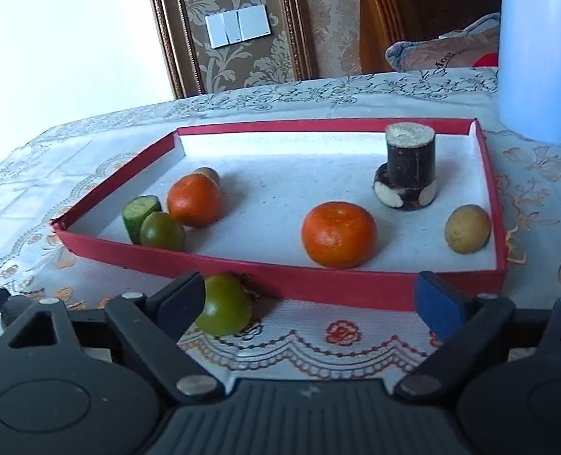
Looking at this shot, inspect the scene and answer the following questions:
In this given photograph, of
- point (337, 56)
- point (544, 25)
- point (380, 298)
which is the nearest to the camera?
point (380, 298)

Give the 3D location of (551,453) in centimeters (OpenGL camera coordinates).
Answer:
(3.7, -3.4, -3.7)

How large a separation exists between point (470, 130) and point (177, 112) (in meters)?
0.477

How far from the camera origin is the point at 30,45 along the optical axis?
735 millimetres

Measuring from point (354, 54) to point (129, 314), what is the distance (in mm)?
1279

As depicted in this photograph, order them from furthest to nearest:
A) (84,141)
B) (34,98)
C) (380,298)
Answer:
(34,98) → (84,141) → (380,298)

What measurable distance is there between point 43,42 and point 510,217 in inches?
40.51

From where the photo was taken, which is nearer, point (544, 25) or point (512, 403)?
point (512, 403)

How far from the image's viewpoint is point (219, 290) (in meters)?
0.194

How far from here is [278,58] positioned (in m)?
1.010

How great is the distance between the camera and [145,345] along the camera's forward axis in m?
0.071

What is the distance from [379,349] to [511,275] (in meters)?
0.091

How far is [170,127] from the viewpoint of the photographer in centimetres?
53.4

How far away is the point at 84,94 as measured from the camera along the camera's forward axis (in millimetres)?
858

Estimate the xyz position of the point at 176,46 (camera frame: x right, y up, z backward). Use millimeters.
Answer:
(-269, 446, -859)

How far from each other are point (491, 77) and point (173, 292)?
0.564 metres

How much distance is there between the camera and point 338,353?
18.2 centimetres

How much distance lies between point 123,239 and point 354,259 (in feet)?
0.650

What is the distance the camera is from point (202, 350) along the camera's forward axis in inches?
7.88

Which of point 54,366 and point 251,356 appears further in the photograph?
point 251,356

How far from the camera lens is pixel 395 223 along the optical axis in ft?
0.825

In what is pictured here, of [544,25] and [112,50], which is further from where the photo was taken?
[112,50]

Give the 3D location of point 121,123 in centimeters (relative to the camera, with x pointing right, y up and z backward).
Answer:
(-29.2, 18.0, -63.1)
